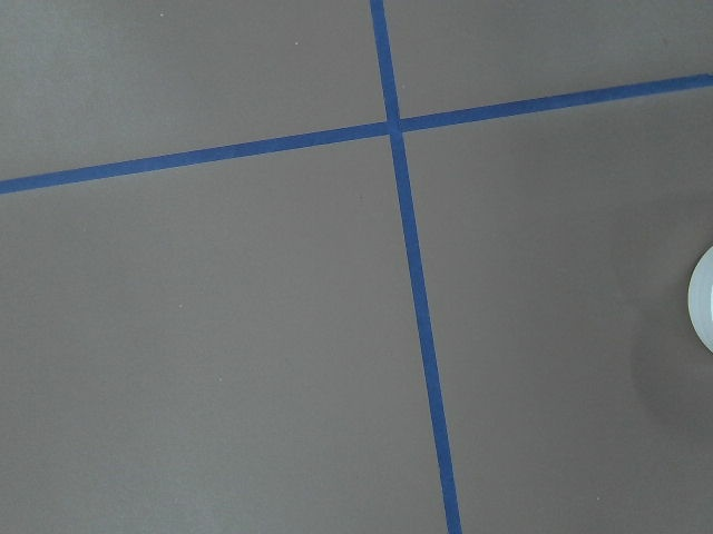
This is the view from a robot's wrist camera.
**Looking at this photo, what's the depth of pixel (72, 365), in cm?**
38.3cm

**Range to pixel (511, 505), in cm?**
37.4cm

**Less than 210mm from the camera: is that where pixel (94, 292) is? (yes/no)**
no

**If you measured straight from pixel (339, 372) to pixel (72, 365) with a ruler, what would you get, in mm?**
197mm

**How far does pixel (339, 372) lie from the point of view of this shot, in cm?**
37.8cm

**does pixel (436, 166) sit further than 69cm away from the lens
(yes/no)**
no

